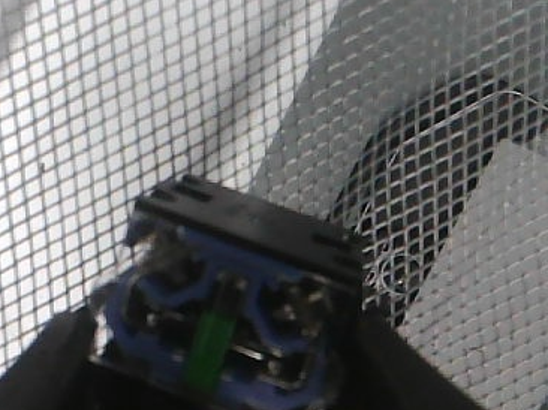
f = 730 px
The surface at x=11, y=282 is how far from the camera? About 9.2 inches from the camera.
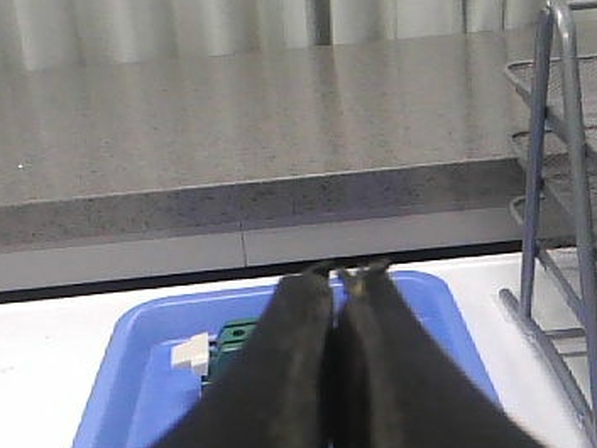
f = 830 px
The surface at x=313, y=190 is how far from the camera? About 29.4 inches from the camera.
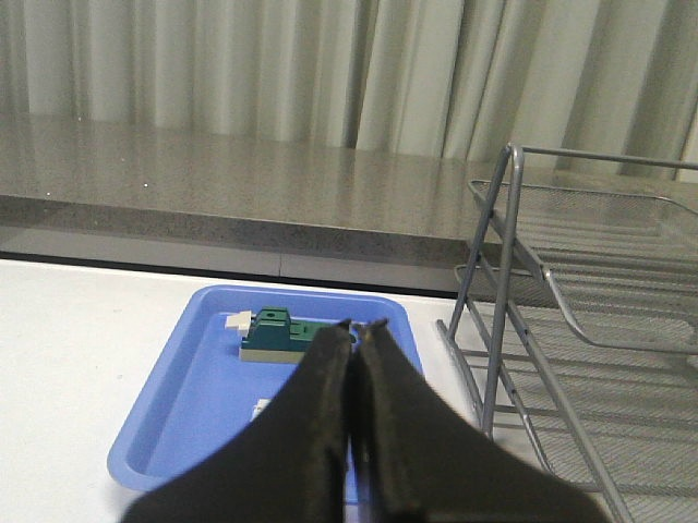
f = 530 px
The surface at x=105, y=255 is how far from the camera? About 29.9 inches from the camera.
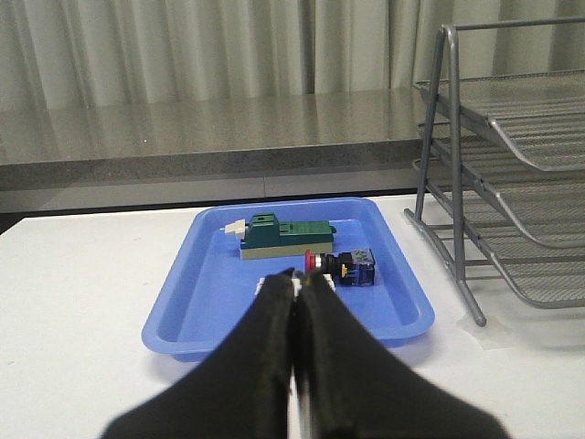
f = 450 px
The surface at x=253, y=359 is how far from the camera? About 3.0 inches from the camera.
